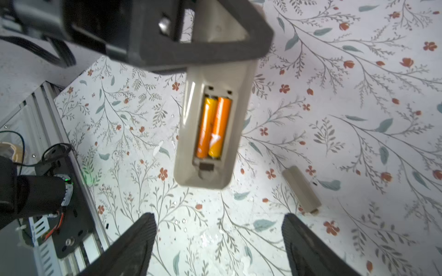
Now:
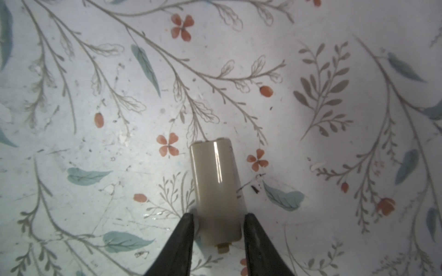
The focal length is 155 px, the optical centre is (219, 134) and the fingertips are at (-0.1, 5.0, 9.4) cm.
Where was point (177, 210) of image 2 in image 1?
[283, 202]
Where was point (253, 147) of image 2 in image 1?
[306, 165]
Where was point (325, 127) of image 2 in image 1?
[334, 149]
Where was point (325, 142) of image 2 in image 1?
[337, 155]
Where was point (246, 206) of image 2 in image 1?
[314, 193]
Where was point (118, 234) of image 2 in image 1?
[259, 221]
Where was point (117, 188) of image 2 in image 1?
[254, 198]
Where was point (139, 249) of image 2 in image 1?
[271, 227]
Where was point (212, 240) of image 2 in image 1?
[305, 209]
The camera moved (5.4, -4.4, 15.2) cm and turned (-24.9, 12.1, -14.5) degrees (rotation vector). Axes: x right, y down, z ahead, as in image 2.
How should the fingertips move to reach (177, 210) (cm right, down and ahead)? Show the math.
Match in image 1: (283, 202)
Lens distortion: small
Without the rotation = (283, 202) rotated by (24.9, -12.1, 14.5) degrees = (235, 137)
Parallax in y = 137 − 210 = -73 px
Pixels from centre = 137 − 134 = 3 px
Depth = (focal length × move down − pixels from centre × move ahead) ÷ parallax = (155 × (-4.4) − 3 × 15.2) ÷ (-73) = (-682 − 45.6) ÷ (-73) = -727.6 ÷ (-73) = 10.0 cm
Right of the camera ≈ -2.7 cm
Down from the camera ≈ 4.6 cm
From the fingertips = (right, down, depth) − fingertips = (-2.7, 4.6, 10.0) − (-0.1, 5.0, 9.4) = (-2.6, -0.4, 0.6) cm
If I closed now, would that point be between the fingertips? maybe
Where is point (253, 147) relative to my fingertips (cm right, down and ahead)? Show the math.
Match in image 1: (306, 165)
Lens distortion: small
Without the rotation = (306, 165) rotated by (24.9, -12.1, 14.5) degrees = (265, 112)
Parallax in y = 112 − 147 = -35 px
Pixels from centre = 112 − 134 = -22 px
Depth = (focal length × move down − pixels from centre × move ahead) ÷ parallax = (155 × (-4.4) − (-22) × 15.2) ÷ (-35) = (-682 − (-334.4)) ÷ (-35) = -347.6 ÷ (-35) = 9.9 cm
Right of the camera = (x − centre x) × depth ÷ focal length = (253 − 219) × 9.9 ÷ 155 = 2.2 cm
Down from the camera = (y − centre y) × depth ÷ focal length = (147 − 134) × 9.9 ÷ 155 = 0.8 cm
From the fingertips = (right, down, depth) − fingertips = (2.2, 0.8, 9.9) − (-0.1, 5.0, 9.4) = (2.3, -4.2, 0.5) cm
If I closed now, would that point be between the fingertips? no
